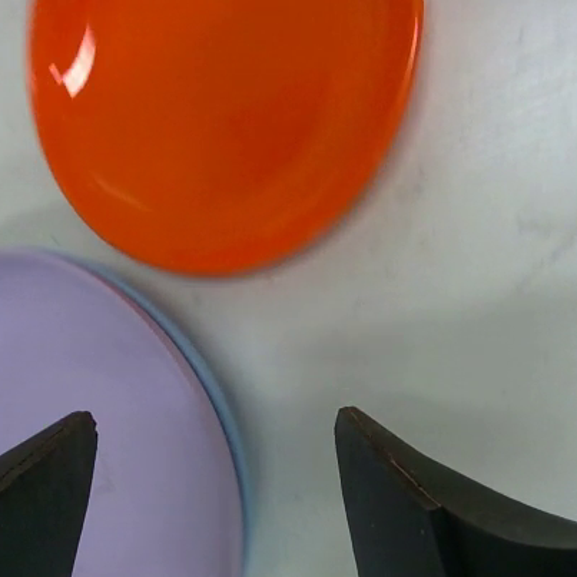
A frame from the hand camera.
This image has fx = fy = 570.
[request] State whether the fingertips appear to the right or left of the lavender plate seen at (20,340) in the image.
A: left
B: right
[reply] B: right
[request] is the red-orange plate seen at (211,129) down or up from the lavender plate seen at (20,340) in the frame
A: down
B: up
[reply] B: up
[request] With a forward move of 10 cm, do the fingertips end up short of where they'd be level with the lavender plate seen at (20,340)?
A: No
B: Yes
[reply] A: No
[request] What horizontal direction, left or right, takes the red-orange plate seen at (211,129) to the lavender plate seen at (20,340) in this picture?
A: left
B: right
[reply] A: left
